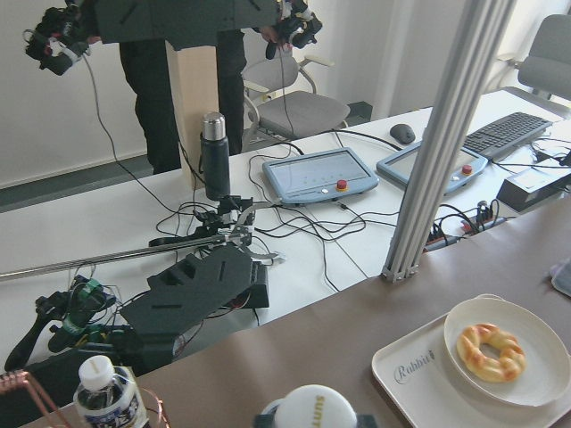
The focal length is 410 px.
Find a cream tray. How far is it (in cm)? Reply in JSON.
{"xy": [416, 370], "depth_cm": 67.4}
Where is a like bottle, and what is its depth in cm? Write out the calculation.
Pixel: (111, 397)
Opposite edges: (76, 391), (139, 391)
Size in the image = 139 - 76 = 63 px
Physical size ≈ 6.5 cm
Distance from the camera = focal length * physical size / size in the image = 410 * 6.5 / 63 = 42.3 cm
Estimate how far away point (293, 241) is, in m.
1.062
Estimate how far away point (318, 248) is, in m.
1.043
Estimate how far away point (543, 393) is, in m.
0.640
